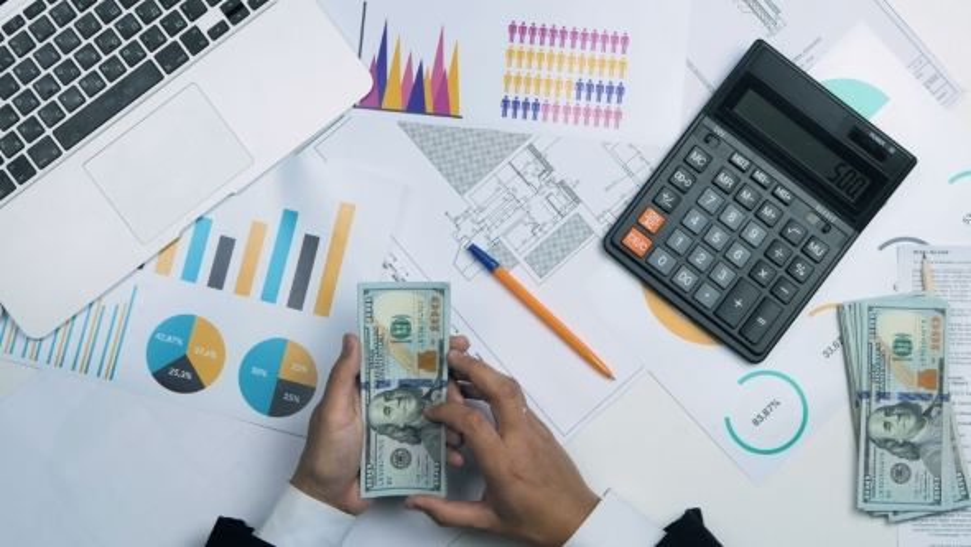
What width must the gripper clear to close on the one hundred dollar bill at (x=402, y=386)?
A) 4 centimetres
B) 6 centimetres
B

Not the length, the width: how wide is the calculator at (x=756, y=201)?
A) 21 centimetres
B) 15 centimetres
B

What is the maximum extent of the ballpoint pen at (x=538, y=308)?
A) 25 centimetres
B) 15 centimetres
B

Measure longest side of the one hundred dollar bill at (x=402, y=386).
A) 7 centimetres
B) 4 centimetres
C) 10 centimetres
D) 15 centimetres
D

